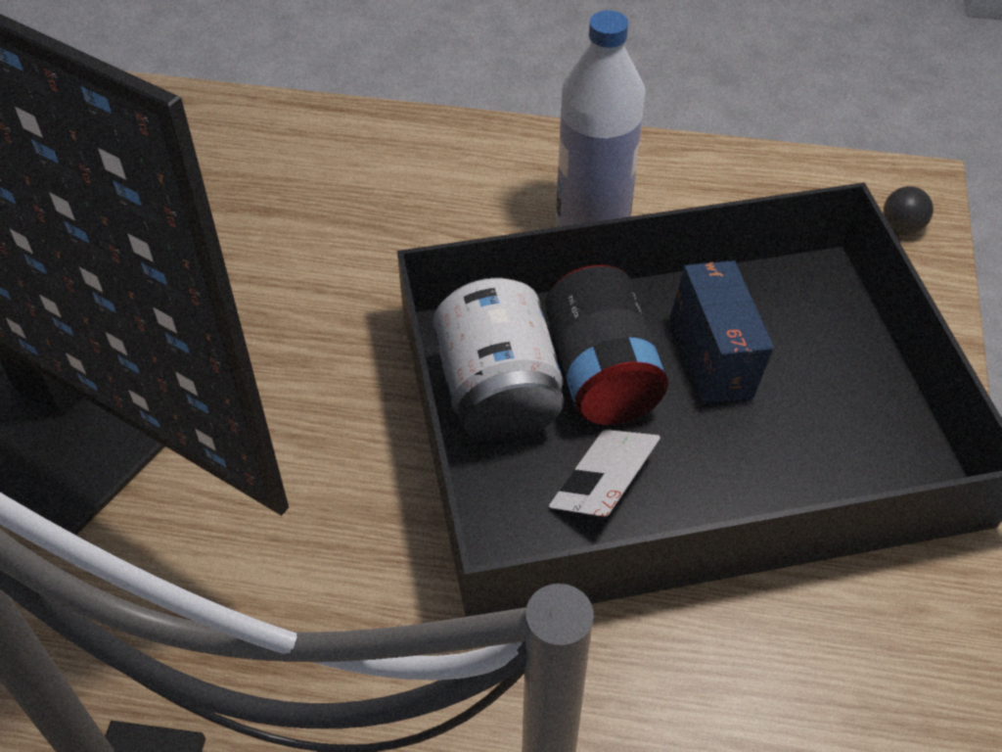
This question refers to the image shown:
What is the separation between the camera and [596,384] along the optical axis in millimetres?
884

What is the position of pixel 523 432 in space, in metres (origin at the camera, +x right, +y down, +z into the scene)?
(0.017, 0.043, 0.914)

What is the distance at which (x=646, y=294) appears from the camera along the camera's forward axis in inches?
40.22

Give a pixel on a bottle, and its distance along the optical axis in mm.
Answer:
(600,127), 952 mm

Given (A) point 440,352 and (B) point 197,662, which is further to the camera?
(A) point 440,352

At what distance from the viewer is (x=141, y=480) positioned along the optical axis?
907 millimetres

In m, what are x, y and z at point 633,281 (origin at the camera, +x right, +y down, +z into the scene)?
(0.115, -0.082, 1.031)

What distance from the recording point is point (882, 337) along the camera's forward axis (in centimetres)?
99.1

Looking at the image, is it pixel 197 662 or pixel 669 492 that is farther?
pixel 669 492

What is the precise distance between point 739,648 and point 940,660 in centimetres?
13.7

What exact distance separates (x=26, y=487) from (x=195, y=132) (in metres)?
0.42

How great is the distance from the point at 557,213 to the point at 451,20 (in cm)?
152.4

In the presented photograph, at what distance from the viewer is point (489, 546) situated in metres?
0.87

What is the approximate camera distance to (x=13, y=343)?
2.775 feet

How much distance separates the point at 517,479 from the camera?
35.56 inches

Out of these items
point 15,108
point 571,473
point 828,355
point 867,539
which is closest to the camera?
point 15,108

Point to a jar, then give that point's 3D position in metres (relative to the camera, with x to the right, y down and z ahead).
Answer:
[498,360], at (-0.002, -0.011, 0.865)

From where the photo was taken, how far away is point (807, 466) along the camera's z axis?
0.91 meters

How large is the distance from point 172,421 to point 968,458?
582 mm
